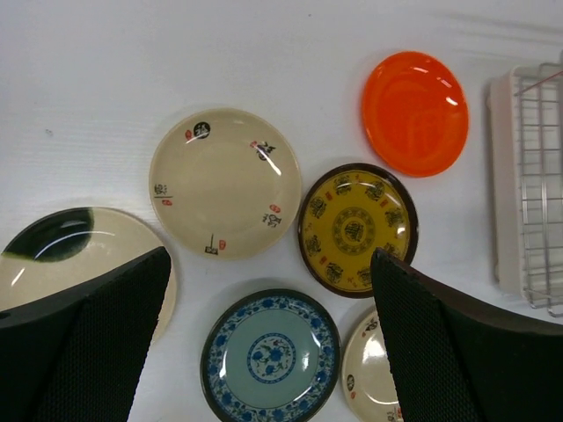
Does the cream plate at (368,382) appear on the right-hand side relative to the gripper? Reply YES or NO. YES
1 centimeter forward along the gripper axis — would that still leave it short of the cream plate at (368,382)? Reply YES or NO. YES
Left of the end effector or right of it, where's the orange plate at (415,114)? right
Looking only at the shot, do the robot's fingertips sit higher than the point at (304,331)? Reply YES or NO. YES
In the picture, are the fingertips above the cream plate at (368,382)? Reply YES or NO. YES
